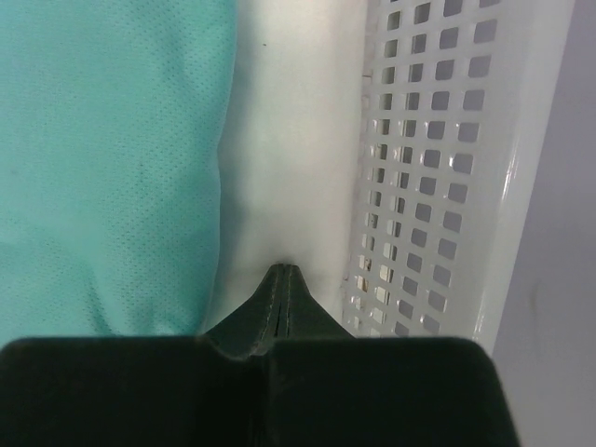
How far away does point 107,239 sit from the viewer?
4.11 inches

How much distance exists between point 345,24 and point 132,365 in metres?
0.134

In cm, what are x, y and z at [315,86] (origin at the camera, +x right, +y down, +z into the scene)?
(0.5, -5.0, 13.2)

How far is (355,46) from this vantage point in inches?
5.36

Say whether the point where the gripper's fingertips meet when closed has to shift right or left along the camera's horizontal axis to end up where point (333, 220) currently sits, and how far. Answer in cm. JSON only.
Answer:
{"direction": "right", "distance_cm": 2.0}

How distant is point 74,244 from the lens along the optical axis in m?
0.108

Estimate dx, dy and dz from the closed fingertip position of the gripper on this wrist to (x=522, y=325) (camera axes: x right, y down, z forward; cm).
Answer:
(10.9, 2.7, 1.9)

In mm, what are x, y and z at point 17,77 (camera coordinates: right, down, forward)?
(-80, -42, 102)

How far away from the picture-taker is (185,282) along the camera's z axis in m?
0.112

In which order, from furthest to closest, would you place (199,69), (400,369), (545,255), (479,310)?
(545,255)
(479,310)
(199,69)
(400,369)

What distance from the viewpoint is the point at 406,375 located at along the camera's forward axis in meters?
0.032

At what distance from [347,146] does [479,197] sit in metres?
0.052

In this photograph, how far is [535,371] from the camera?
16.8cm

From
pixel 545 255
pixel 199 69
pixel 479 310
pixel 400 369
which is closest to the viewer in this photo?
pixel 400 369

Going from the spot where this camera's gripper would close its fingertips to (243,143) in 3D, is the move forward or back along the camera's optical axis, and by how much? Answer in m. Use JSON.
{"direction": "back", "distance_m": 0.020}

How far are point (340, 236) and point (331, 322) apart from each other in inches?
2.71

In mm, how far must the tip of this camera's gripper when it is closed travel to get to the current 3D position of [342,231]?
29

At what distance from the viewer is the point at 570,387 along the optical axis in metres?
0.161

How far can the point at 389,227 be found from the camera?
15.1 cm

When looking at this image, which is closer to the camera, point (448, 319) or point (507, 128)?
point (507, 128)

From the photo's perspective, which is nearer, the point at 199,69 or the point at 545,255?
the point at 199,69

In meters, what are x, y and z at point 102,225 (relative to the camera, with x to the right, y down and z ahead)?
(-0.057, 0.000, 0.104)

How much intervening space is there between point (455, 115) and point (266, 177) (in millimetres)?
70

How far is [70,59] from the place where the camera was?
0.099 metres

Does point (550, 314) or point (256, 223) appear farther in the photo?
point (550, 314)

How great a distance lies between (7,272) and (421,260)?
0.146 m

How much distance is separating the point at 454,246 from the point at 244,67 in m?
0.101
